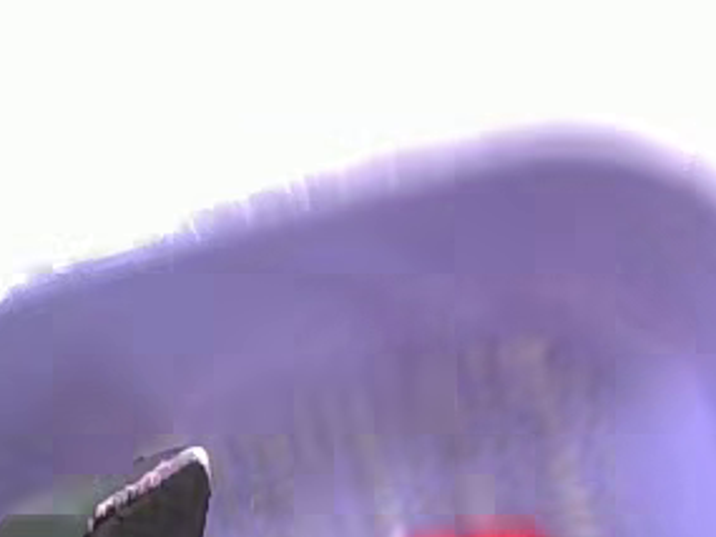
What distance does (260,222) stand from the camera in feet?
0.460

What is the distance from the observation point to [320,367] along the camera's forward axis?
183 mm

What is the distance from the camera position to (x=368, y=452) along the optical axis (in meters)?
0.192

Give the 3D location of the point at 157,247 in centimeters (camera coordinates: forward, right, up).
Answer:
(14.1, -2.7, 0.3)

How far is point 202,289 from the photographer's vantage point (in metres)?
0.152

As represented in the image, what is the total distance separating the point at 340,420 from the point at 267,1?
0.343 feet

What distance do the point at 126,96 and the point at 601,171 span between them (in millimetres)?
135

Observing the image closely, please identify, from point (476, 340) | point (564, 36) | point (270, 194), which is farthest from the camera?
point (564, 36)

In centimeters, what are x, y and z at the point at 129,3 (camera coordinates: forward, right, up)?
(24.6, -5.3, 6.1)

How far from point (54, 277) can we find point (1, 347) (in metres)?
0.015

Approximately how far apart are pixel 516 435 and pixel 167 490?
111mm

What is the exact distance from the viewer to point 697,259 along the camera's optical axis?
146mm

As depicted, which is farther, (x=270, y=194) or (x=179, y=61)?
(x=179, y=61)

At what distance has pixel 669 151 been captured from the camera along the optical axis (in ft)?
0.435

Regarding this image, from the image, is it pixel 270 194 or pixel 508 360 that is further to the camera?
pixel 508 360

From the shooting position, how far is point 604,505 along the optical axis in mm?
183

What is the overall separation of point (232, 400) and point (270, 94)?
0.080m

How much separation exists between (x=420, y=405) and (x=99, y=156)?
97 millimetres

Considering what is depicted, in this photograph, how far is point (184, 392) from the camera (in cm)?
17.8

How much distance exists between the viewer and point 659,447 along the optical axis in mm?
180

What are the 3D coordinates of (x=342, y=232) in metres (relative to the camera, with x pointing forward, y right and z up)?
(0.146, -0.002, 0.005)

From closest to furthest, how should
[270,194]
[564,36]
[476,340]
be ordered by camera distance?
1. [270,194]
2. [476,340]
3. [564,36]

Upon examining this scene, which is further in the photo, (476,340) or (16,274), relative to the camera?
(476,340)
